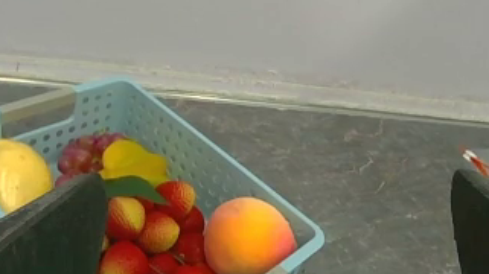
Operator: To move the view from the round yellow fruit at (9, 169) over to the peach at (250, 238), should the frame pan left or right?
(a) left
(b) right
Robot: b
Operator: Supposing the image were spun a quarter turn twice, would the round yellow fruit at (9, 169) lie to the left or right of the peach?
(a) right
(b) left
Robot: a
